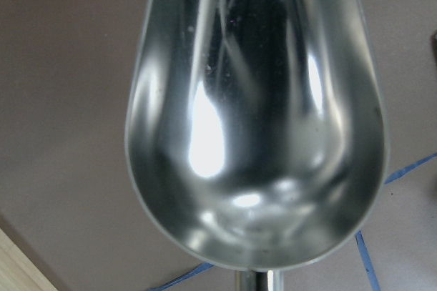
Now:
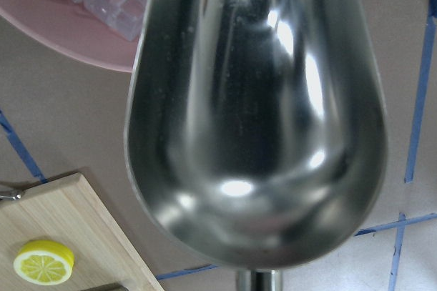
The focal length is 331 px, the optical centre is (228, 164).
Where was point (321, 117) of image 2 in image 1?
moved
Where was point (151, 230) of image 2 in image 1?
[64, 255]
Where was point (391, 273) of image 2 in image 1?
[366, 269]
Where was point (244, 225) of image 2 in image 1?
moved
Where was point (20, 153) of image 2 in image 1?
out of view
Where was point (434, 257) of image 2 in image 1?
[407, 238]
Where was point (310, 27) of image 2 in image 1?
moved
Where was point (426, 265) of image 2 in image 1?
[403, 251]
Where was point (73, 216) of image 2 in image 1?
out of view
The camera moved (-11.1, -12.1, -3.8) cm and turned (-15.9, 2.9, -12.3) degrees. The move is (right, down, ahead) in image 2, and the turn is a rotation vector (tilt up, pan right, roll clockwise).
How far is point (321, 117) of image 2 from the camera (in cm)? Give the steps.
Same point in image 1: it moved, so can't triangulate
Estimated depth ≈ 11.3 cm
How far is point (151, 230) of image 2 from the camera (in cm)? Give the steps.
Same point in image 1: (64, 255)
Lens distortion: small
Without the rotation = (64, 255) rotated by (15.9, -2.9, 12.3) degrees = (41, 124)
Disparity in x = 41 - 151 = -110 px
Pixels from centre = 41 - 228 = -187 px
Depth = (focal length * move right - pixels from centre * move ahead) / disparity = (331 * (-11.1) - (-187) * (-3.8)) / (-110) = (-3674.1 - 710.6) / (-110) = -4384.7 / (-110) = 39.9 cm
